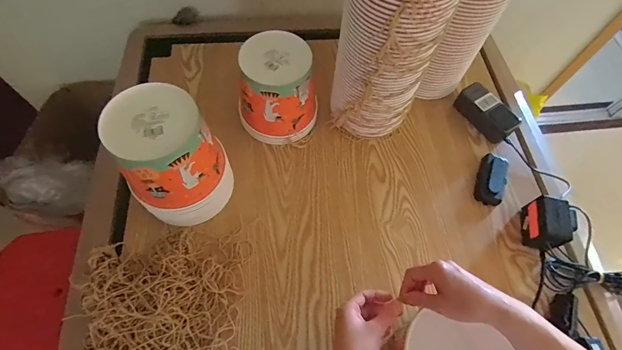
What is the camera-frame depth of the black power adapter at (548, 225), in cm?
59.3
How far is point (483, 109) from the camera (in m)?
0.695
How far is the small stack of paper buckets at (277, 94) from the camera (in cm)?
64.7
